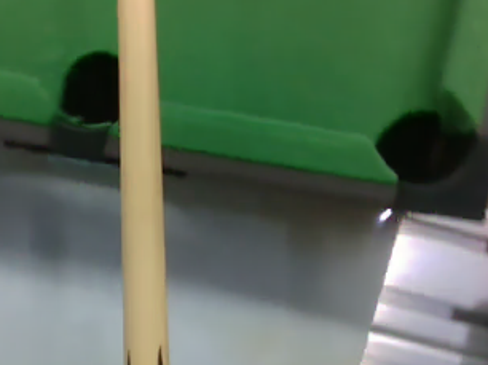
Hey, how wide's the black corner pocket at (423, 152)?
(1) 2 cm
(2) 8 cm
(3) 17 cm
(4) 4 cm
4
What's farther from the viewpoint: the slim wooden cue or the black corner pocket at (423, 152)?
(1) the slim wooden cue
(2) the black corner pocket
2
